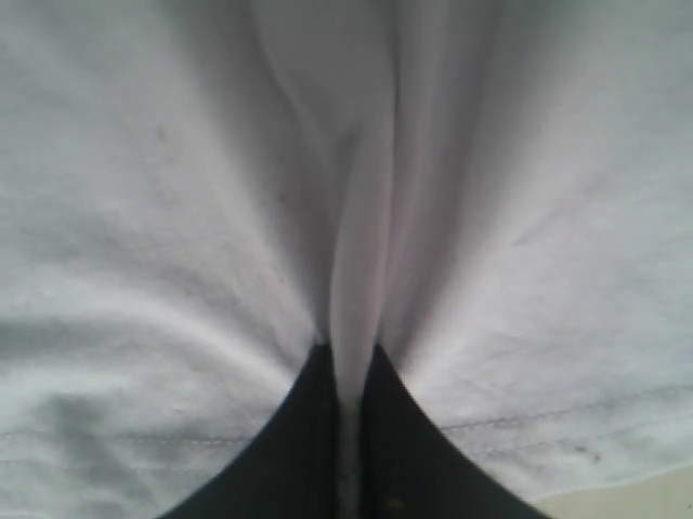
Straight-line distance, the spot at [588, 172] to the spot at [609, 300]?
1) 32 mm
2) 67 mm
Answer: 1)
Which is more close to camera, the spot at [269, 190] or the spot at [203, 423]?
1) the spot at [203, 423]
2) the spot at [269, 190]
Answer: 2)
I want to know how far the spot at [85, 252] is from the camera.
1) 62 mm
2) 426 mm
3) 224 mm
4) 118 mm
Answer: 4)
